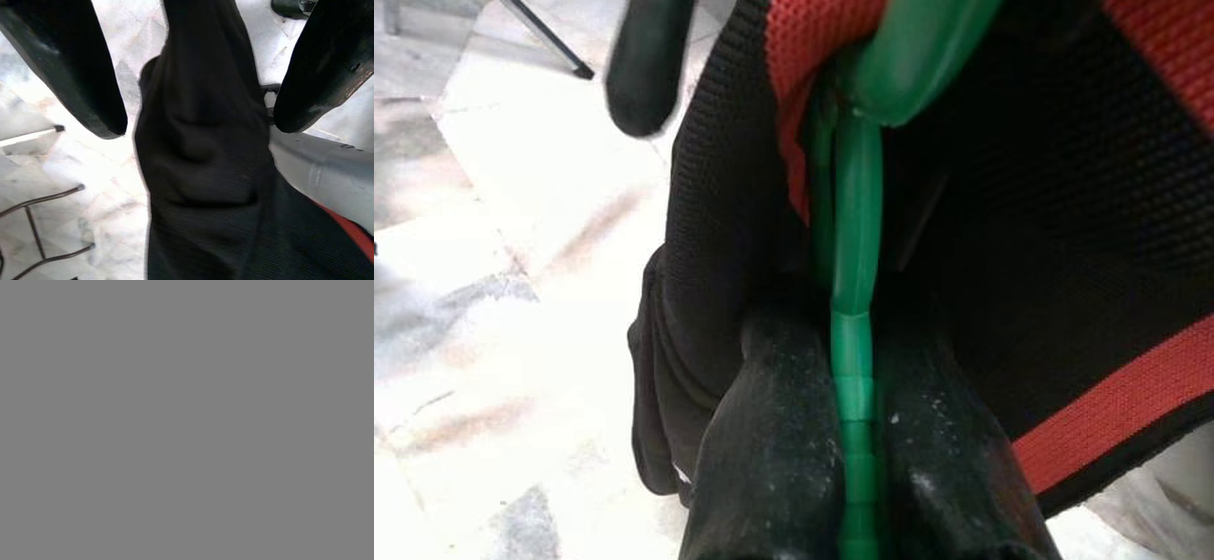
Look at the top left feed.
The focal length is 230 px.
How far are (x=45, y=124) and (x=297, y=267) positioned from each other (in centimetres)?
104.0

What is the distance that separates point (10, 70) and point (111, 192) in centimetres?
61.1

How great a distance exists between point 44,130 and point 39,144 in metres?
0.114

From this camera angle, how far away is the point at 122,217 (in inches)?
44.64

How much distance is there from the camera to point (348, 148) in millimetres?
285

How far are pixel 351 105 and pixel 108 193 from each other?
1031 millimetres

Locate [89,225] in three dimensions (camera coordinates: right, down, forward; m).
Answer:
(-0.488, 0.410, 1.172)

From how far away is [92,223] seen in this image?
1161mm

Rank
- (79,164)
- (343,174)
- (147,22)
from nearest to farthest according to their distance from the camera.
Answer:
(343,174) < (147,22) < (79,164)

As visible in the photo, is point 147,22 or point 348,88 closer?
point 348,88

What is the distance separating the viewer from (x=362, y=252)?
10.7 cm

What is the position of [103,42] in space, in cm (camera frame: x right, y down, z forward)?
(-2.9, -3.6, 8.1)

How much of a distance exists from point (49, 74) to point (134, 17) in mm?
806

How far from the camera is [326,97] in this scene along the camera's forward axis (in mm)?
70

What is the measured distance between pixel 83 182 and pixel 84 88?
3.556 ft

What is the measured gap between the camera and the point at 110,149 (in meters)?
0.957

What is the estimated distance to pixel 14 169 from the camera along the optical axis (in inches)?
40.73

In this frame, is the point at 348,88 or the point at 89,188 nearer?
the point at 348,88

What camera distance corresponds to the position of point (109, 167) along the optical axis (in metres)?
0.998

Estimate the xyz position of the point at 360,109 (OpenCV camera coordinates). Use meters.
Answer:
(0.609, -0.122, 0.804)

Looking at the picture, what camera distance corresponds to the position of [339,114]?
32.18 inches

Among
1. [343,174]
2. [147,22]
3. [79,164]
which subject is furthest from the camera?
[79,164]

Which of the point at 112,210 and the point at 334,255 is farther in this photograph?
the point at 112,210
